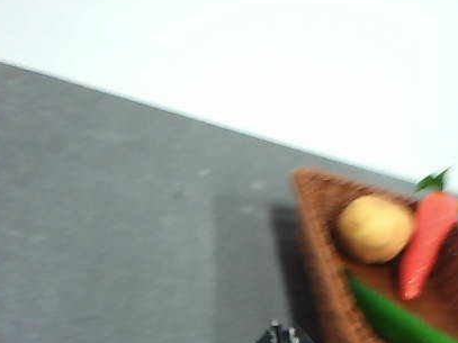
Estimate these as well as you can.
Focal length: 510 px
Q1. In a 1x2 grid whose cells are indexed by decreasing x, which cell contains the carrot, column 1 or column 0?
A1. column 0

Q2. If you read the image row by row starting at the top edge, which of the pepper @ (411, 330) or the carrot comes up first?
A2. the carrot

Q3. If someone viewed this photo upside down, would the pepper @ (411, 330) look lower than the carrot to them?
A3. no

Q4. Pushing the carrot from its left side in the image, would it travel toward the edge or the middle of the photo?
A4. the edge

Q5. To hold on to the potato with a single half-width crop, which side should I cut away, right or left?
A5. left

Q6. To drag the potato toward the centre of the photo, which way should it be pulled, left or right?
A6. left

